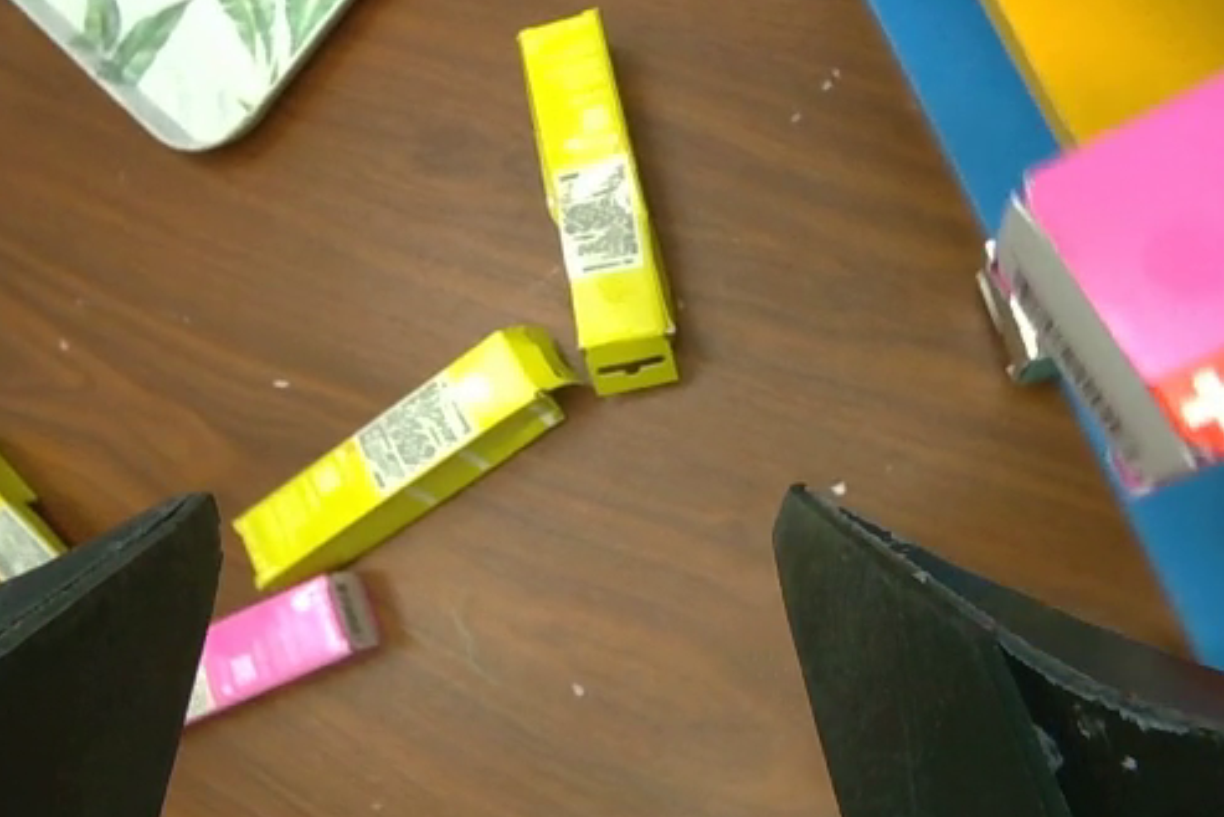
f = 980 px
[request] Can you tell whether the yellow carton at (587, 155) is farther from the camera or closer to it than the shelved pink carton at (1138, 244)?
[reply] Farther.
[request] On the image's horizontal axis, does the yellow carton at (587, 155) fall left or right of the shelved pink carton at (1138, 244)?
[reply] Left.
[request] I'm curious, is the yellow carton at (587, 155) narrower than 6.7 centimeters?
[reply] Yes.
